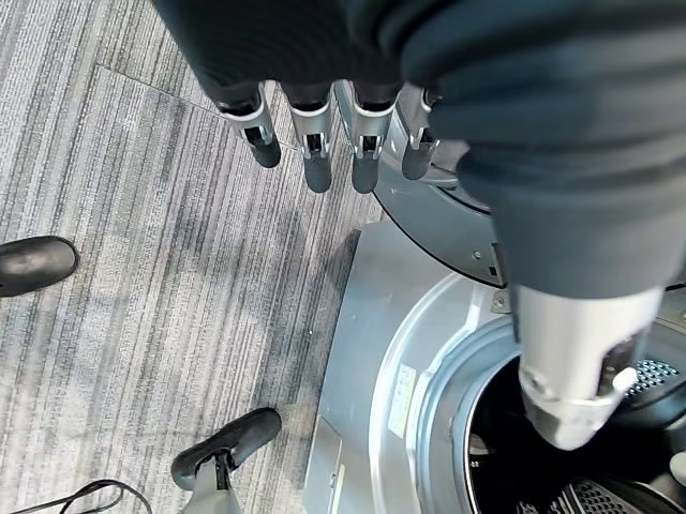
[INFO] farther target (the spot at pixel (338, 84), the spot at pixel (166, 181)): The spot at pixel (166, 181)
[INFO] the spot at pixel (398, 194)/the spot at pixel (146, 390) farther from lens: The spot at pixel (146, 390)
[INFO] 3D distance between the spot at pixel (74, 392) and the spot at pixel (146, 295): 18.0 centimeters
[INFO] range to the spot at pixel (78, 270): 50.7 centimeters
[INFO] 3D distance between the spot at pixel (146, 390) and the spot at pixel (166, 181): 34.8 centimeters
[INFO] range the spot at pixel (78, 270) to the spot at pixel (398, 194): 48.7 centimeters
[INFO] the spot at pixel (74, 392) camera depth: 52.0 centimeters
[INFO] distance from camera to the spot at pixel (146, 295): 54.8 centimeters
